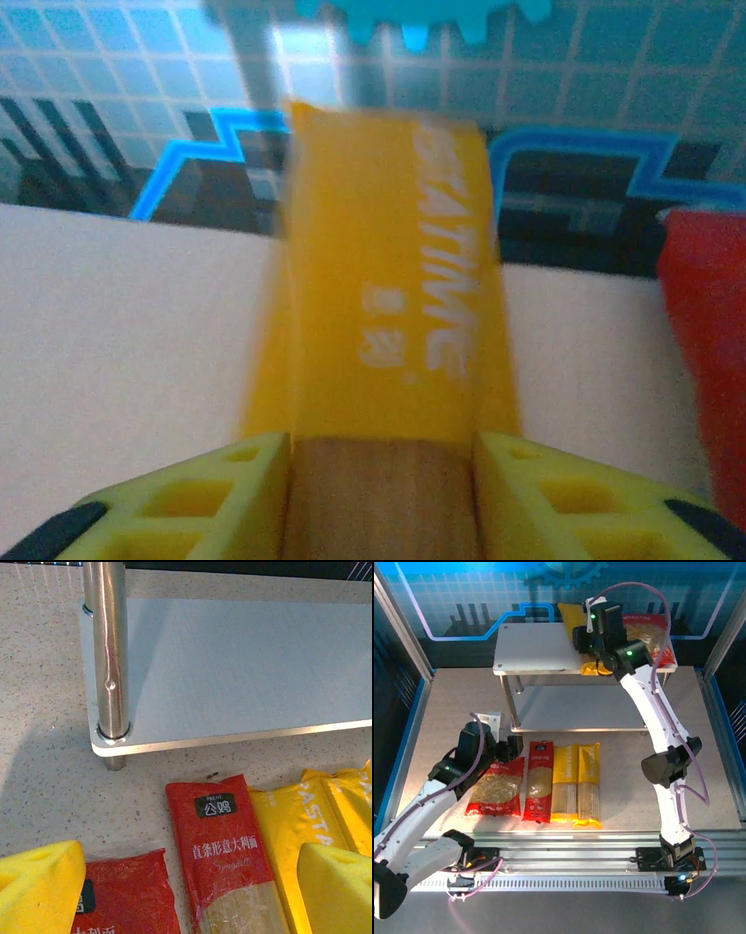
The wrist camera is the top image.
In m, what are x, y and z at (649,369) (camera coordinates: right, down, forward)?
(0.077, 0.024, 0.128)

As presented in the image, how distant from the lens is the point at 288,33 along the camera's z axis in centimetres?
30.0

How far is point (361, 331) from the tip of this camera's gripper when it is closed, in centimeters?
3.2

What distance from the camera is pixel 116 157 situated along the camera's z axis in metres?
0.433

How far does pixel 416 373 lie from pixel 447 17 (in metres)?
0.243

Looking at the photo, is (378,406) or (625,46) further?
(625,46)

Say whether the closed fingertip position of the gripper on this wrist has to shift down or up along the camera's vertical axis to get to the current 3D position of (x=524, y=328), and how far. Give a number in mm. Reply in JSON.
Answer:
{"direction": "up", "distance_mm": 21}

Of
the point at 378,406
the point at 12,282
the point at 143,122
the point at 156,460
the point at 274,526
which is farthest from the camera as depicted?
the point at 143,122

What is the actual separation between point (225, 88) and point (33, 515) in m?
0.308

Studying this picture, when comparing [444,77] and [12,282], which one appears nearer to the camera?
[12,282]

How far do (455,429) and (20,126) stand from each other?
0.521 meters

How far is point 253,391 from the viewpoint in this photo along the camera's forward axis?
13.9cm

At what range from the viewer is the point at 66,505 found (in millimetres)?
123

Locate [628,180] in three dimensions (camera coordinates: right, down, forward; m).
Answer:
(0.178, -0.073, 0.317)

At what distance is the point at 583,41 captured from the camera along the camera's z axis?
260mm

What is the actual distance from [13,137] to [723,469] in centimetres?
58.6

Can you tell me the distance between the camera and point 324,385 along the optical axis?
108 millimetres

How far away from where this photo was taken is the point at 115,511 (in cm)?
6.1

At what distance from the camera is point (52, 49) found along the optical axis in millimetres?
357

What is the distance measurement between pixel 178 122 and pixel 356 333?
0.346m

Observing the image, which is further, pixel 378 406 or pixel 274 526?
pixel 378 406

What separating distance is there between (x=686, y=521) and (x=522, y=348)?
82 millimetres

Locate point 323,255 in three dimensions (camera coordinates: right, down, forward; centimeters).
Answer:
(-1.5, -0.8, 13.0)

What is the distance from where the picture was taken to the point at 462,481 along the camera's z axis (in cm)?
9.4

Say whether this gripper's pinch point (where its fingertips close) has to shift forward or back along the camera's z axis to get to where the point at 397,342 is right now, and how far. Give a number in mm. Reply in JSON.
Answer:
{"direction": "forward", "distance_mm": 19}

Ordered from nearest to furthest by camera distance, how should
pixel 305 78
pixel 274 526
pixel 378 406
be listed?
pixel 274 526
pixel 378 406
pixel 305 78

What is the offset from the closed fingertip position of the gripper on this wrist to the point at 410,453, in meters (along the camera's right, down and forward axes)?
(0.006, 0.001, 0.003)
